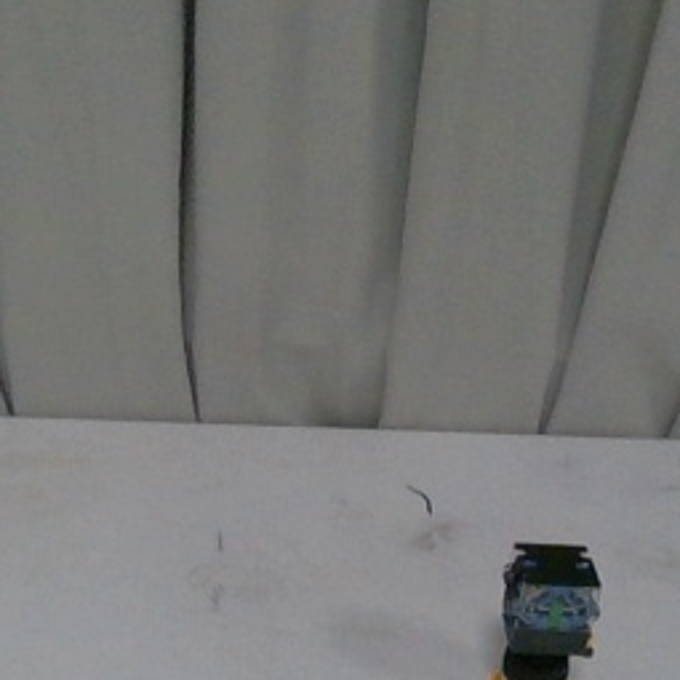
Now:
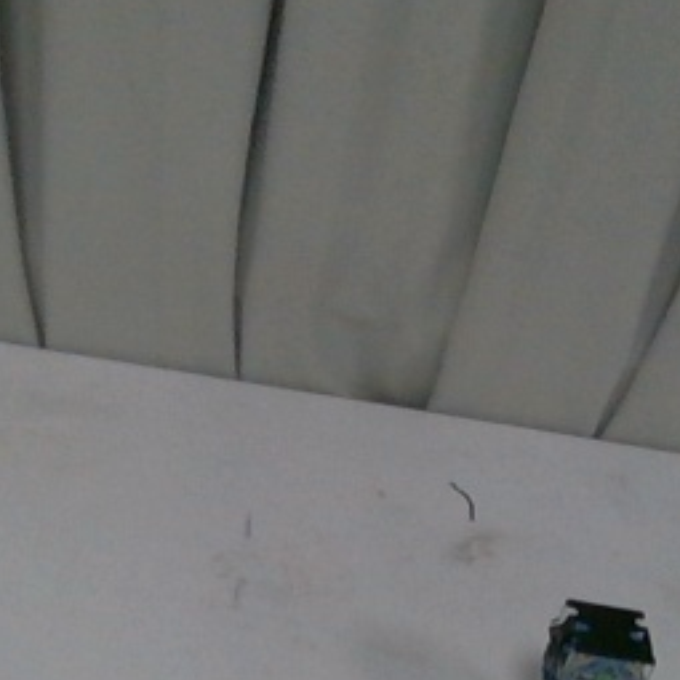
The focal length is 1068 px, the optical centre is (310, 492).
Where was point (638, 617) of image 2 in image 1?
[582, 551]
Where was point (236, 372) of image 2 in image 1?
[195, 415]
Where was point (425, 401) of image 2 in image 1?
[375, 420]
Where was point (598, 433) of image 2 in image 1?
[541, 429]
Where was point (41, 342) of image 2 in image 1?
[10, 411]
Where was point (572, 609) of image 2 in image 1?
[519, 551]
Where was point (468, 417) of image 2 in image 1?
[416, 429]
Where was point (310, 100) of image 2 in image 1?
[228, 147]
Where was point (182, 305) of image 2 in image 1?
[136, 356]
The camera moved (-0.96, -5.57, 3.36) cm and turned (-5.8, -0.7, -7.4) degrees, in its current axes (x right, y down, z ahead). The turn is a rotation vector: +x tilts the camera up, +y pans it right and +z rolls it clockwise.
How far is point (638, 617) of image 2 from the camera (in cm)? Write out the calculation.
Same point in image 1: (582, 551)
Lens distortion: small
Without the rotation = (582, 551) rotated by (5.8, 0.7, 7.4) degrees = (592, 479)
Shift in y = 479 − 617 = -138 px
Pixels from centre = 479 − 492 = -13 px
Depth = (focal length × move down − pixels from centre × move ahead) / shift = (1068 × (-5.57) − (-13) × 3.36) / (-138) = (-5948.76 − (-43.68)) / (-138) = -5905.08 / (-138) = 42.8 cm
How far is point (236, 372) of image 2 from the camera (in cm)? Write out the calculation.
Same point in image 1: (195, 415)
Lens distortion: small
Without the rotation = (195, 415) rotated by (5.8, 0.7, 7.4) degrees = (225, 292)
Shift in y = 292 − 372 = -80 px
Pixels from centre = 292 − 492 = -200 px
Depth = (focal length × move down − pixels from centre × move ahead) / shift = (1068 × (-5.57) − (-200) × 3.36) / (-80) = (-5948.76 − (-672)) / (-80) = -5276.76 / (-80) = 66.0 cm
